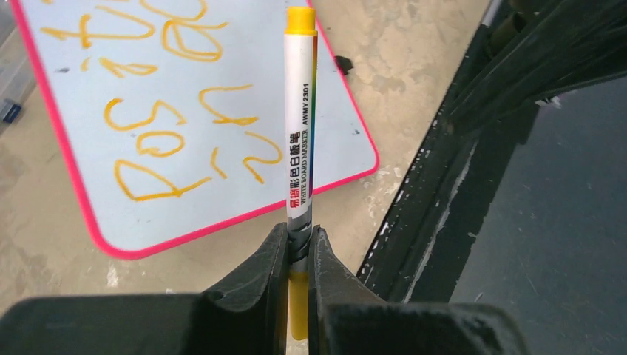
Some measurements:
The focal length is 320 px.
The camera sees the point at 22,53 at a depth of 0.388 m.
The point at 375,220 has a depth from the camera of 0.398 m.
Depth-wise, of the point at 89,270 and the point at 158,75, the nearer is the point at 158,75.
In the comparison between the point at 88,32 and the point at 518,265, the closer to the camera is the point at 88,32.
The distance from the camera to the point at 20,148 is 0.375 m.
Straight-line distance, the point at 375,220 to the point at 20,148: 0.438 m.
